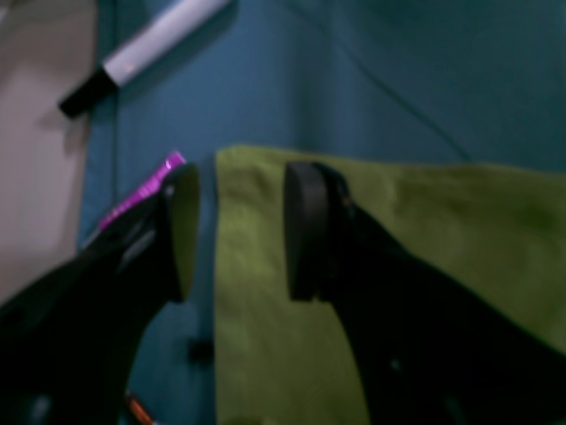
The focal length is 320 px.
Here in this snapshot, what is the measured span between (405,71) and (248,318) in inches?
6.96

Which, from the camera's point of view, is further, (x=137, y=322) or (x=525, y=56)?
(x=525, y=56)

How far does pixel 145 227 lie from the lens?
0.081 metres

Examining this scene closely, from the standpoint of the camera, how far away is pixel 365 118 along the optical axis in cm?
20.0

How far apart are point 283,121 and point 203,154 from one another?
0.056 m

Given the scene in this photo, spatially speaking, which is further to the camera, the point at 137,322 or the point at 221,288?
the point at 221,288

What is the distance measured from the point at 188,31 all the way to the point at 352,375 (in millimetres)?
238

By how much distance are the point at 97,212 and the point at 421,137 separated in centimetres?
20.8

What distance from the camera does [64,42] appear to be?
0.739 feet

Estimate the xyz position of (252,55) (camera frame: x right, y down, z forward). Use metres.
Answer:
(-0.021, -0.104, 0.212)

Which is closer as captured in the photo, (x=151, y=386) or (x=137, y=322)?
(x=137, y=322)

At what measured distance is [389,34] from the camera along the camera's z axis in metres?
0.206

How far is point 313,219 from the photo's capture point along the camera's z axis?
89mm

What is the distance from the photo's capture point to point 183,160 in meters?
0.203

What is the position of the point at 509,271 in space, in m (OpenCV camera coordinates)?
(0.120, 0.032, 0.183)

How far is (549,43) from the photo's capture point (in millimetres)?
198

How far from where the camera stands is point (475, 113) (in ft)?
0.642

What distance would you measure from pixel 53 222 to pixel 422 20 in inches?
10.79

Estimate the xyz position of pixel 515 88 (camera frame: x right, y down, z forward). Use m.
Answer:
(0.132, -0.071, 0.196)

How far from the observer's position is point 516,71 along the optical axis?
19.7 centimetres

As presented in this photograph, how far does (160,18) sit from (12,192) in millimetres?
162
